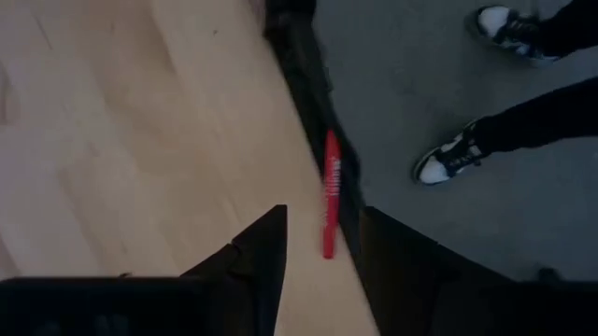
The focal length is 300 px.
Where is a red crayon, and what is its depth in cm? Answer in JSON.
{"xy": [329, 190], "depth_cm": 19.6}
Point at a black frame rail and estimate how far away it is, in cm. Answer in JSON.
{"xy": [308, 84], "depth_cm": 18.6}
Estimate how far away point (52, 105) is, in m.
0.18
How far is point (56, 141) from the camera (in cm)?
18.4
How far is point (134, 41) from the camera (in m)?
0.18
